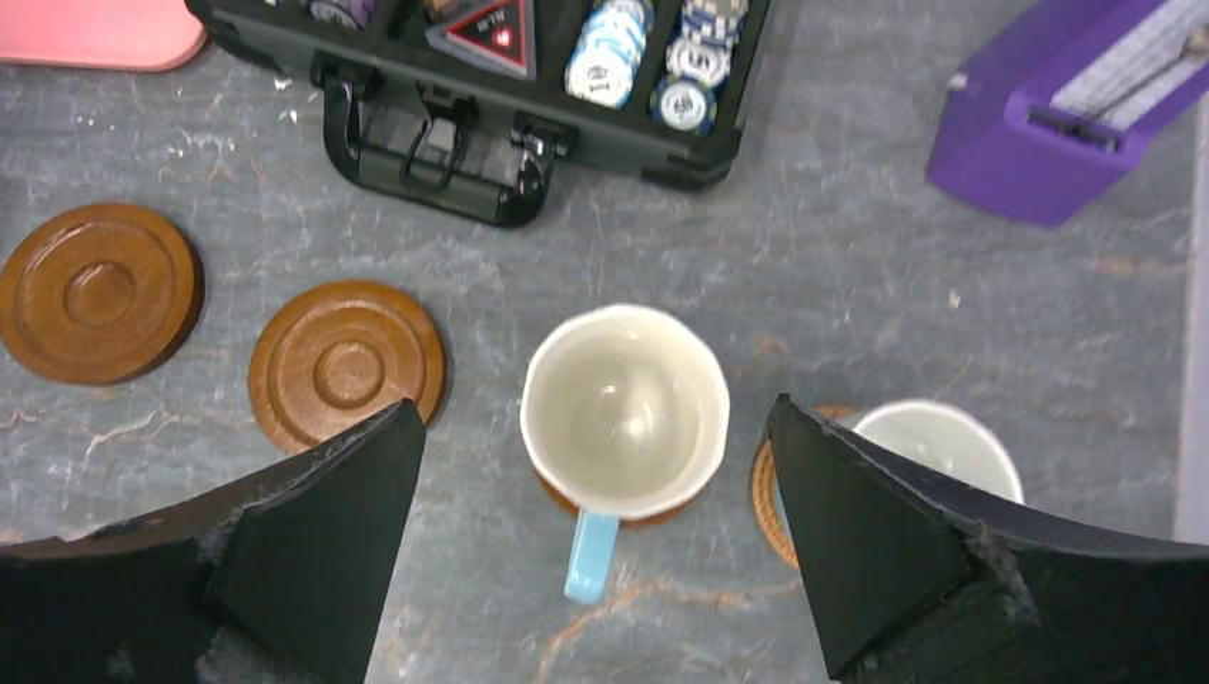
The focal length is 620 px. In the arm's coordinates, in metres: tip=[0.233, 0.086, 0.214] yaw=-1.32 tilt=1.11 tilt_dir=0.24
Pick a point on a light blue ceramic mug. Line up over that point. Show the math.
Light blue ceramic mug: at (623, 405)
Where the gripper would land: (587, 453)
Offset right in the image ≈ 0.019 m
Offset up in the image ≈ 0.027 m
Image right, in the arm's axes = (cos(yaw), sin(yaw)) = (cos(-1.32), sin(-1.32)) = (0.248, -0.969)
Image up, in the arm's axes = (-sin(yaw), cos(yaw)) = (0.969, 0.248)
Move = offset right × image right + offset up × image up = 0.019 × (0.248, -0.969) + 0.027 × (0.969, 0.248) = (0.031, -0.012) m
Goal = tip + move = (0.233, 0.086) + (0.031, -0.012) = (0.264, 0.074) m
Length of the move = √(0.031² + (-0.012)²) = 0.033 m
Lined up already (within 0.02 m)? 0.033 ≥ 0.02, so no
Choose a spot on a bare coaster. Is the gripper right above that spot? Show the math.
Bare coaster: at (345, 368)
Where the gripper would land: (587, 453)
Offset right in the image ≈ -0.140 m
Offset up in the image ≈ 0.047 m
Image right, in the arm's axes = (cos(yaw), sin(yaw)) = (cos(-1.32), sin(-1.32)) = (0.248, -0.969)
Image up, in the arm's axes = (-sin(yaw), cos(yaw)) = (0.969, 0.248)
Move = offset right × image right + offset up × image up = -0.140 × (0.248, -0.969) + 0.047 × (0.969, 0.248) = (0.011, 0.147) m
Goal = tip + move = (0.233, 0.086) + (0.011, 0.147) = (0.244, 0.233) m
Length of the move = √(0.011² + 0.147²) = 0.147 m
Lined up (within 0.02 m)? 0.147 ≥ 0.02, so no
